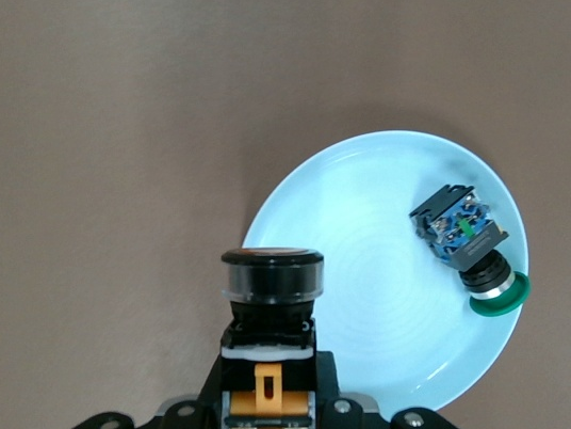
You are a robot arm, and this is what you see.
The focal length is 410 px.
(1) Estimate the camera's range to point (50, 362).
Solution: 0.239m
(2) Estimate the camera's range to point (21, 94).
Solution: 0.214m
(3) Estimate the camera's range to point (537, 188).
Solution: 0.266m
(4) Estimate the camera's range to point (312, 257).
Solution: 0.140m
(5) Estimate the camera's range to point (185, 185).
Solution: 0.233m
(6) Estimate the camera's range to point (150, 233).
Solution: 0.235m
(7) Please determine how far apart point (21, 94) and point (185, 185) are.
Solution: 0.092m
